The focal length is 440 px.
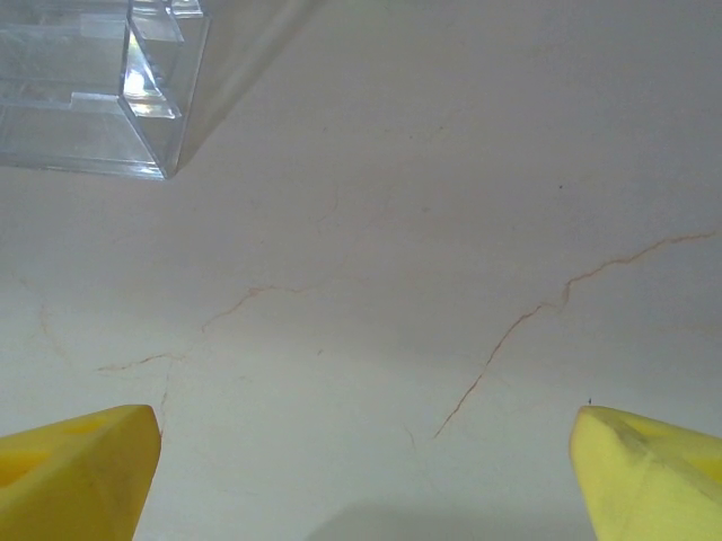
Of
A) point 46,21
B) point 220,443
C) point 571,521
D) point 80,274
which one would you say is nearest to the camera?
point 571,521

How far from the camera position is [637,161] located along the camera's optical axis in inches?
7.71

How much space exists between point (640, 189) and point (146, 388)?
0.784 ft

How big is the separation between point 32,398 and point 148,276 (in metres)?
0.079

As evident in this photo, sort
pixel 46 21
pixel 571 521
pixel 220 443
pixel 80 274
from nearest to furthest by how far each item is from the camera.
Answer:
pixel 571 521 → pixel 220 443 → pixel 80 274 → pixel 46 21

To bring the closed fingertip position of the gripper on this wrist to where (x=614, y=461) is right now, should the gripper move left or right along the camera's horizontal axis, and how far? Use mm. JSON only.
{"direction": "right", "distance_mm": 45}

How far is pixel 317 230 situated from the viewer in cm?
20.7

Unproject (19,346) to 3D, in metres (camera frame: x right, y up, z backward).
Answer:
(-0.165, -0.037, -0.213)

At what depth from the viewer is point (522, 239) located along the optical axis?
195 millimetres

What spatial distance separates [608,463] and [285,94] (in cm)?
20.7

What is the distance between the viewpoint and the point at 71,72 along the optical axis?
241 mm

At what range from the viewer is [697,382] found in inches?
6.93

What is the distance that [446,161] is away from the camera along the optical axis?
8.12 inches

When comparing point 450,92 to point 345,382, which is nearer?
point 345,382

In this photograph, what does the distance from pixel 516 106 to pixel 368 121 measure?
7.0cm

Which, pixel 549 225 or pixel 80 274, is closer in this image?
pixel 549 225

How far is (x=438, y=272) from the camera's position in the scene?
197 mm

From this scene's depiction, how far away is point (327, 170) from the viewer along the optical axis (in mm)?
212

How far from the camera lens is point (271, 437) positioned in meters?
0.191

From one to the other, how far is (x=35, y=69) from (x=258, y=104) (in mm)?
133

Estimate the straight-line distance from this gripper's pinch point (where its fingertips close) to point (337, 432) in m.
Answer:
0.102

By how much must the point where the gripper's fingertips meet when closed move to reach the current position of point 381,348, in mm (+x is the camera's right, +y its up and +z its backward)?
(9, 0, -99)

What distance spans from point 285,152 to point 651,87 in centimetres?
17.3

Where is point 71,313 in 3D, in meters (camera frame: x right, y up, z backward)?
(-0.139, -0.021, -0.213)

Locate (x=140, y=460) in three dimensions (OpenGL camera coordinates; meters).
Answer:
(-0.043, -0.038, -0.087)

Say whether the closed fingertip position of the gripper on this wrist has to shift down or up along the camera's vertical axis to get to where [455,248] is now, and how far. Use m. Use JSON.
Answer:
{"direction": "up", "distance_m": 0.043}
